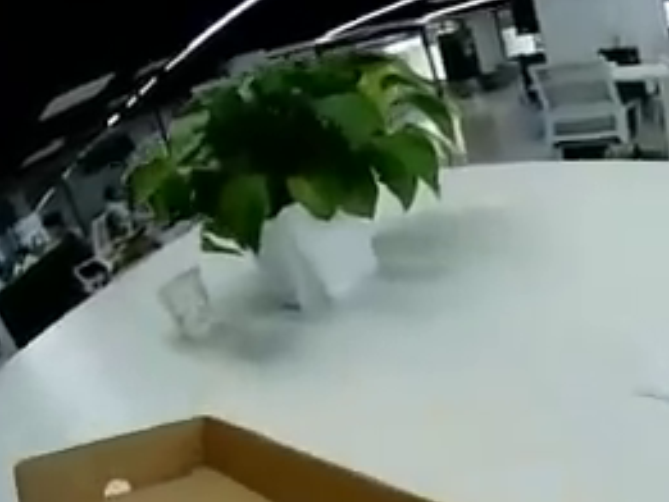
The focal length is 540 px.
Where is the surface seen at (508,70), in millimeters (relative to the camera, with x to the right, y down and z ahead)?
(1641, -1975, 5267)

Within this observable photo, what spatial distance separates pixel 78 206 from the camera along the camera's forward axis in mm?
5554

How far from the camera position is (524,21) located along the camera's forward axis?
5.277m

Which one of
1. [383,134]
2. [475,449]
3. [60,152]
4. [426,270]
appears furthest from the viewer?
[60,152]

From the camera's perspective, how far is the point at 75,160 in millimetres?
5648

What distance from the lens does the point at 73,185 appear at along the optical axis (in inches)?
220.10

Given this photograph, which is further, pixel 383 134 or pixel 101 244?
pixel 101 244

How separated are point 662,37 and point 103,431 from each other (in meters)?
5.325

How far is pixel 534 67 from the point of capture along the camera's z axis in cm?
297.1

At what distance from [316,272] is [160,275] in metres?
0.770

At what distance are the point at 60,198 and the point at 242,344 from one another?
18.905 feet

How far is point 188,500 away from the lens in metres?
0.316

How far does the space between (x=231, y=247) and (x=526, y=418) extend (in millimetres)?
418

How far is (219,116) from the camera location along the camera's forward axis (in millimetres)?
526

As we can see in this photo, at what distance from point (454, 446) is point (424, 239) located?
1.487 feet

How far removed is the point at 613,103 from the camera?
274.9 centimetres

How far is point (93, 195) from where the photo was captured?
5653 mm

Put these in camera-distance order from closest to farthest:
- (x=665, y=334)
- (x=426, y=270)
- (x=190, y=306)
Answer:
(x=665, y=334)
(x=426, y=270)
(x=190, y=306)

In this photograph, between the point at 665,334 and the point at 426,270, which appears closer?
the point at 665,334

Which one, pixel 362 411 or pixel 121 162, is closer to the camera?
pixel 362 411

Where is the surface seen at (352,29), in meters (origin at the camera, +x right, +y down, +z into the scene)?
(0.066, -2.630, 6.016)

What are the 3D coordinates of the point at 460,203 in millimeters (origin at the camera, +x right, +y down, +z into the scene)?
(199, -81, 873)

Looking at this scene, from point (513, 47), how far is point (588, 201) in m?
5.409
